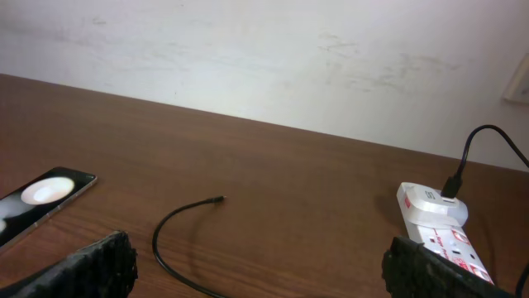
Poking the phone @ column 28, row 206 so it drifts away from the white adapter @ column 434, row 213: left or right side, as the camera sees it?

right

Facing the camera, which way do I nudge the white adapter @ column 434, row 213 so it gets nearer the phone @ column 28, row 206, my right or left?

right

